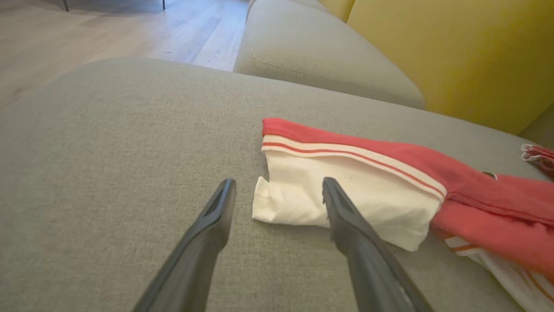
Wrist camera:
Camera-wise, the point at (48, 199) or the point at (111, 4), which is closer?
The point at (48, 199).

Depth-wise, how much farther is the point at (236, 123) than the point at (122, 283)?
0.13 meters.

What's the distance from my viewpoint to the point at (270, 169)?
0.18 meters.

